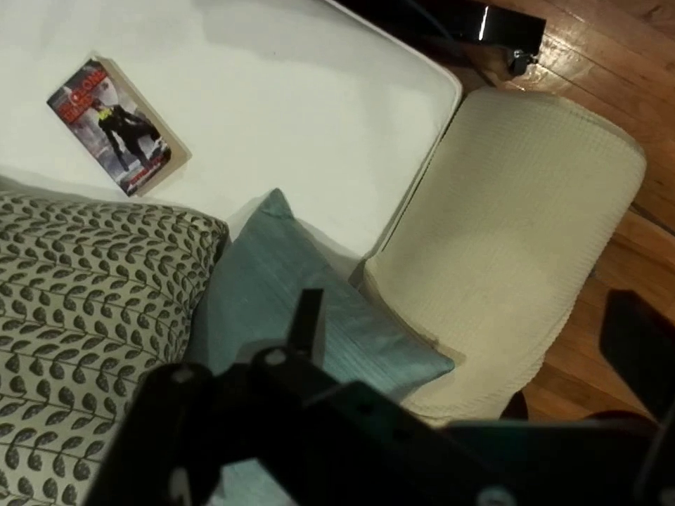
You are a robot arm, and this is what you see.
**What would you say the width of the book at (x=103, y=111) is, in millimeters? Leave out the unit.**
111

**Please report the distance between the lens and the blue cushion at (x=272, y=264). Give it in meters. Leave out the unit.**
0.702

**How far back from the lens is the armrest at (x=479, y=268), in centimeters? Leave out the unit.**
65.0

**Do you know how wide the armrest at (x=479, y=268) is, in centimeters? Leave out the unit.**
26.8

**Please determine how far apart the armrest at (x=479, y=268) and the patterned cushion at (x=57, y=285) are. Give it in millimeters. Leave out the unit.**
499

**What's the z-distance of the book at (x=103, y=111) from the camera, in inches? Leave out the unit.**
28.9

